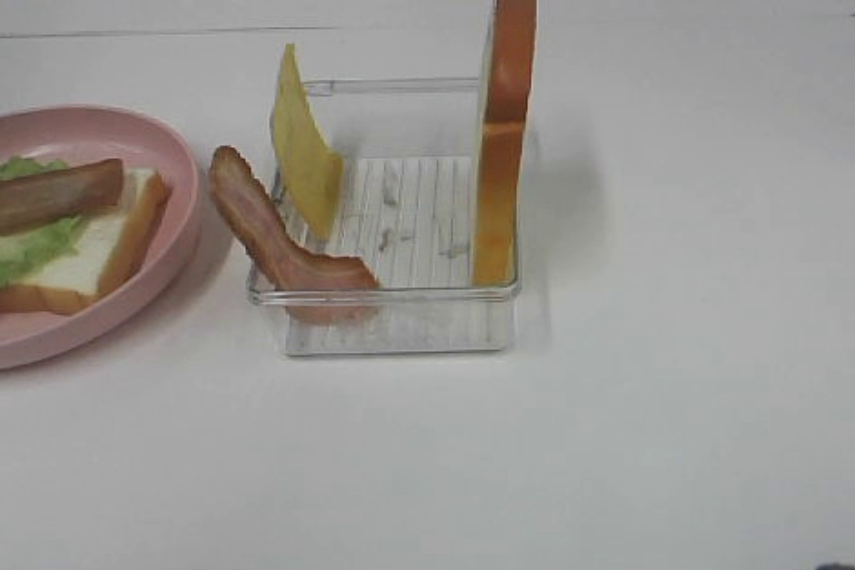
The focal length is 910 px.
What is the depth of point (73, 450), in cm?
43.9
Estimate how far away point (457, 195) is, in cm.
55.7
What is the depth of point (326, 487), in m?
0.42
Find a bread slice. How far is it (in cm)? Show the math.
Location: (80, 277)
Opposite edges: (12, 312), (168, 193)
Span in pixels = √((168 - 12)² + (312 - 193)²) = 196 px
Real span ≈ 11.2 cm
Depth = focal length · real span / span in pixels = 910 · 11.2 / 196 = 52.0 cm
